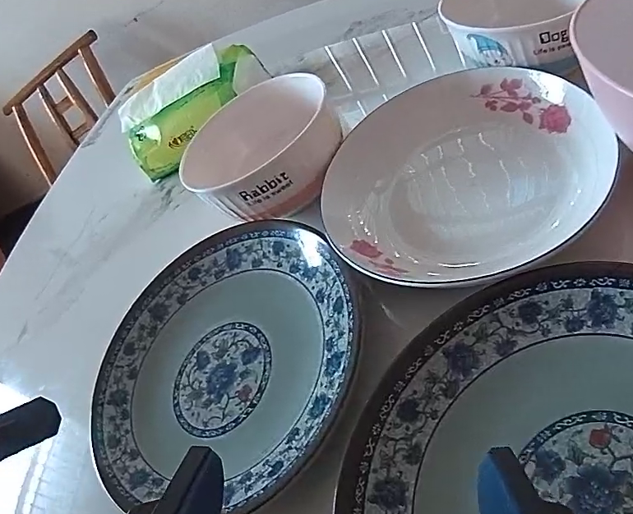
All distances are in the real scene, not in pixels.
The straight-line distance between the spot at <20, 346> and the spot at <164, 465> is 0.307 m.
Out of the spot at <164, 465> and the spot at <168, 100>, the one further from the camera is the spot at <168, 100>.
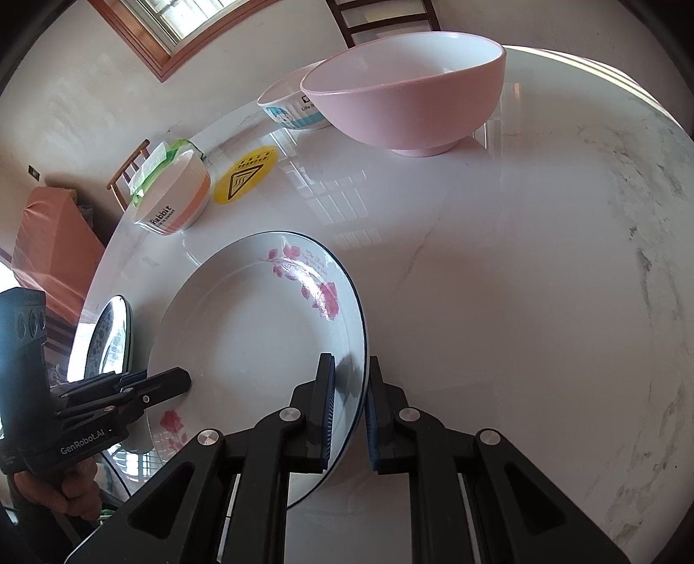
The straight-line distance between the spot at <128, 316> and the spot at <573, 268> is 0.387 m.
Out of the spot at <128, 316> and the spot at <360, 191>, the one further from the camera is the spot at <128, 316>.
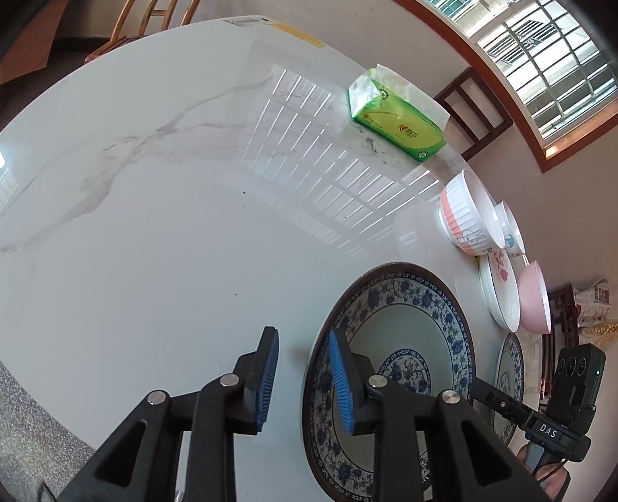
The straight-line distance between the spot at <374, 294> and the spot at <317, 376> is 0.072 m.
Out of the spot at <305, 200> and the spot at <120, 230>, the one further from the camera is the spot at <305, 200>.
